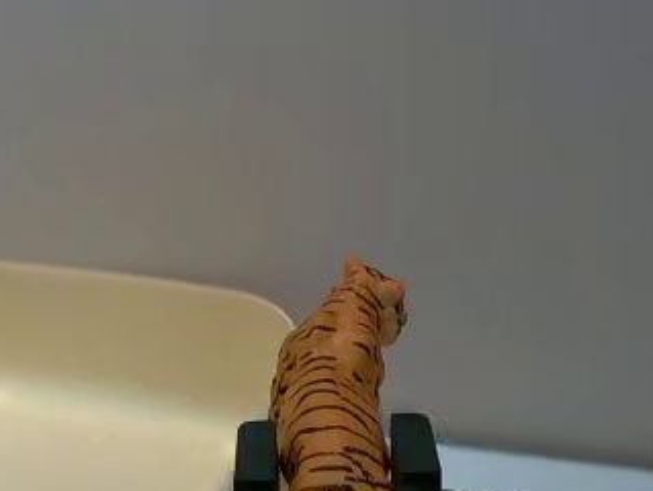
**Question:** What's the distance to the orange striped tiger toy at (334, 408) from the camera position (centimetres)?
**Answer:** 17

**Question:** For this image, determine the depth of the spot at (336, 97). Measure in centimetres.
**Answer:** 34

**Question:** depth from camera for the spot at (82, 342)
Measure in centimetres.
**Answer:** 43

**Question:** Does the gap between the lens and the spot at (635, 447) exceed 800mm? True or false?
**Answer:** false

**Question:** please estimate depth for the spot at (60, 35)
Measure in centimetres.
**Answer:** 35

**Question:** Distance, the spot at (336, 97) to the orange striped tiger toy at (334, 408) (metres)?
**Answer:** 0.20

